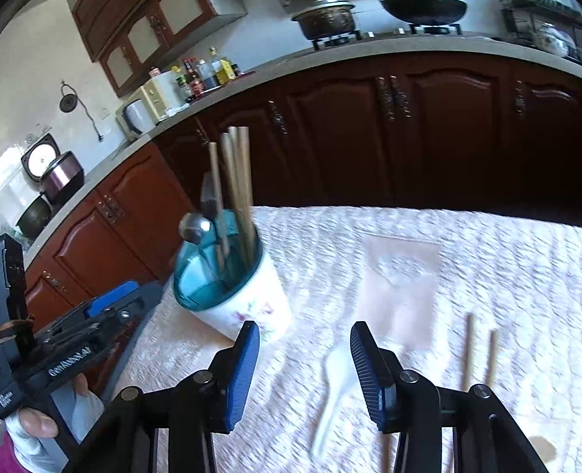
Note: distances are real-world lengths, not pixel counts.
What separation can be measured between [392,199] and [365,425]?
87.4cm

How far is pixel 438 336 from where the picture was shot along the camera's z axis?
0.741ft

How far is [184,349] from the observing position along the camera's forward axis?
33.8 cm

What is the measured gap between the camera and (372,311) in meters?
0.283

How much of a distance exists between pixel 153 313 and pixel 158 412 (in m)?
0.439

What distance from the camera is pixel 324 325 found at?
294mm

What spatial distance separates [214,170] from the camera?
0.916 feet

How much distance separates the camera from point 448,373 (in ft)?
0.632

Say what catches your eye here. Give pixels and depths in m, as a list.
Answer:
- white plastic spoon (333, 388): 0.230 m

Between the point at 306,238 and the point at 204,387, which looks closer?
the point at 204,387

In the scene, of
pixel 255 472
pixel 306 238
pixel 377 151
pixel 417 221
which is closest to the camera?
pixel 255 472

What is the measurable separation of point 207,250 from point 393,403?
0.293 meters

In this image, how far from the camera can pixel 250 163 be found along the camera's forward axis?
1083 mm

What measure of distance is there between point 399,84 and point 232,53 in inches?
43.47

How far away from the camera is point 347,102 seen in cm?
73.6

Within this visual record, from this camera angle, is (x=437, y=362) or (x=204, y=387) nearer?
(x=204, y=387)

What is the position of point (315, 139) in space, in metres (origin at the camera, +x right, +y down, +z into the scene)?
(0.087, -0.360, 0.888)

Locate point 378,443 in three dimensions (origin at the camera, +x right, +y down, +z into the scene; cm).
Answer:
(8.2, 19.3, 16.9)
